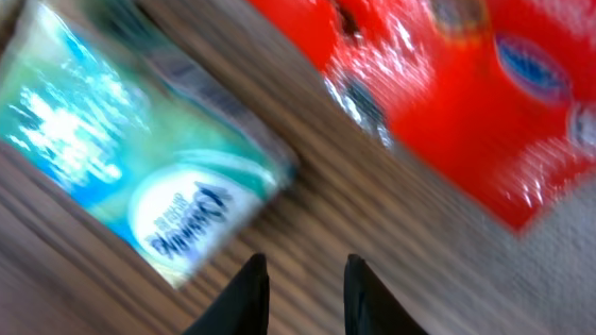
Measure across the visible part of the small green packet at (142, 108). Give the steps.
True span ≈ 4.7 cm
Edges: (71, 195), (186, 55)
Span in pixels = √((186 - 71)² + (195 - 55)²) = 181 px
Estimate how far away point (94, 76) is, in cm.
8.0
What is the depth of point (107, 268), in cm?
14.2
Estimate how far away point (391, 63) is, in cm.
7.0
